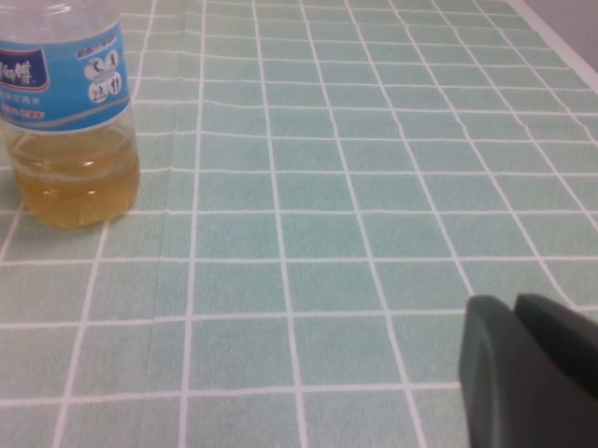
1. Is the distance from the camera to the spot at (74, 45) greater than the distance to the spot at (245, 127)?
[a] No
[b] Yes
[a]
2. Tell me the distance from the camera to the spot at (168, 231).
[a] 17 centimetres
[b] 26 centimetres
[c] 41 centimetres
[b]
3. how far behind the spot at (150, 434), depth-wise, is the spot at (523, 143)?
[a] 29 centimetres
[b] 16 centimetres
[b]
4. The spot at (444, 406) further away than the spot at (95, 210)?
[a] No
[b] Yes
[a]
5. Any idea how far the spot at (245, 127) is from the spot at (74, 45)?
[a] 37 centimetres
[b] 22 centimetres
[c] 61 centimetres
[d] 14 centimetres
[d]
